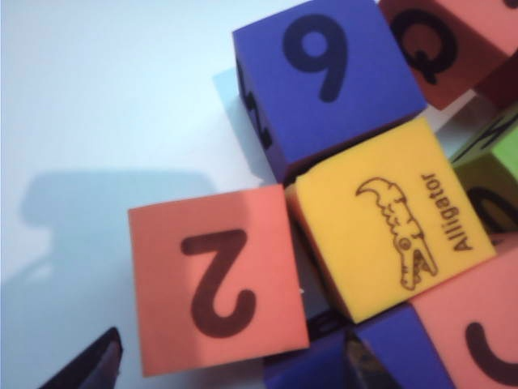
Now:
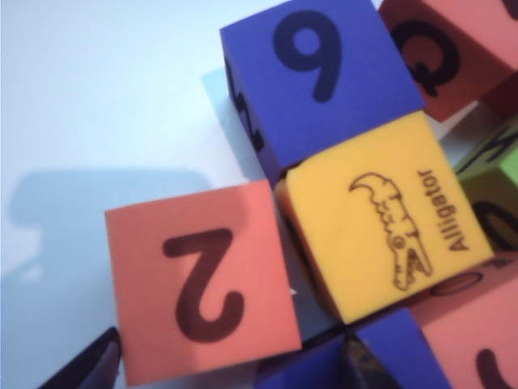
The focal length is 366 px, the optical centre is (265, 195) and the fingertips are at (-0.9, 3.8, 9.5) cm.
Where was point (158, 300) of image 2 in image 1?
[174, 296]
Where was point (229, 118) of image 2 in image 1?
[239, 118]
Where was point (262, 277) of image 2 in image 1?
[273, 274]
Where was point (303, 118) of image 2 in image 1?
[310, 118]
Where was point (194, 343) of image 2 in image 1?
[208, 338]
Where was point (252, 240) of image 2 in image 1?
[264, 241]
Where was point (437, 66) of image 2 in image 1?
[436, 54]
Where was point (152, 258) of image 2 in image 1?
[171, 255]
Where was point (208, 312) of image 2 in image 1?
[222, 309]
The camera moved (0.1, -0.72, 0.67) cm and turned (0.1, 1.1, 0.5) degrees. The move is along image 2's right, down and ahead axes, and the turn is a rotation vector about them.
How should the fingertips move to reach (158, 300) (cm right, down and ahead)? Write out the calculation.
Match in image 1: (174, 296)
Lens distortion: small
Corrected for the turn = (174, 296) rotated by (-0.1, -1.1, -0.5) degrees = (167, 298)
Parallax in x = 167 − 158 = 9 px, too small to triangulate
Estimated depth ≈ 10.5 cm
Right of the camera = (x − centre x) × depth / focal length = (158 − 265) × 10.5 / 366 = -3.1 cm
Down from the camera = (y − centre y) × depth / focal length = (300 − 195) × 10.5 / 366 = 3.0 cm
From the fingertips = (right, down, depth) − fingertips = (-3.1, 3.0, 10.5) − (-0.9, 3.8, 9.5) = (-2.2, -0.8, 1.0) cm
Is that point where the fingertips would close? maybe
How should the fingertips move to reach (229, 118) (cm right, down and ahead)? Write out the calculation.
Match in image 1: (239, 118)
Lens distortion: small
Corrected for the turn = (239, 118) rotated by (-0.1, -1.1, -0.5) degrees = (231, 119)
Parallax in x = 231 − 229 = 2 px, too small to triangulate
Estimated depth ≈ 16.8 cm
Right of the camera = (x − centre x) × depth / focal length = (229 − 265) × 16.8 / 366 = -1.7 cm
Down from the camera = (y − centre y) × depth / focal length = (118 − 195) × 16.8 / 366 = -3.5 cm
From the fingertips = (right, down, depth) − fingertips = (-1.7, -3.5, 16.8) − (-0.9, 3.8, 9.5) = (-0.8, -7.3, 7.3) cm
Is that point where the fingertips would close? no
